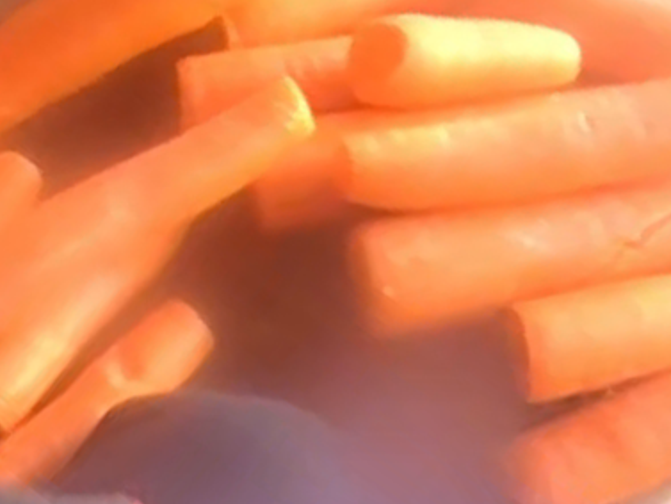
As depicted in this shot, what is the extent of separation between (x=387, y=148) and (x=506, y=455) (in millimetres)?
145

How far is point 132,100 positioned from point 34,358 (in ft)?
0.505

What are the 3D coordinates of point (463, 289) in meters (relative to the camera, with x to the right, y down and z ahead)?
(0.056, 0.017, 0.596)

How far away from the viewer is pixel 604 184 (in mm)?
611

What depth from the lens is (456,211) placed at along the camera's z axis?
599mm

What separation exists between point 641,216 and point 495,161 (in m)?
0.073

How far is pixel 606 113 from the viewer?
61.1 centimetres

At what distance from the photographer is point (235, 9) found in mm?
662

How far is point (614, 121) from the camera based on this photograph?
611 mm

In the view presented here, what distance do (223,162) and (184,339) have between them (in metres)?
0.082

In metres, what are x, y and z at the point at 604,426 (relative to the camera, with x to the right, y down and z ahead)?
(0.118, 0.077, 0.594)

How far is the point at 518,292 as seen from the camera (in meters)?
0.604

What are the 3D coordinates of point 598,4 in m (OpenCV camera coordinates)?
(0.128, -0.121, 0.674)

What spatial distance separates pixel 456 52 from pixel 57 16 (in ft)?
0.622

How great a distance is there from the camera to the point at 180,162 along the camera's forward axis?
1.907 ft

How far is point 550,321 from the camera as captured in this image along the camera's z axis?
23.32 inches

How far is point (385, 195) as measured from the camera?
1.942ft
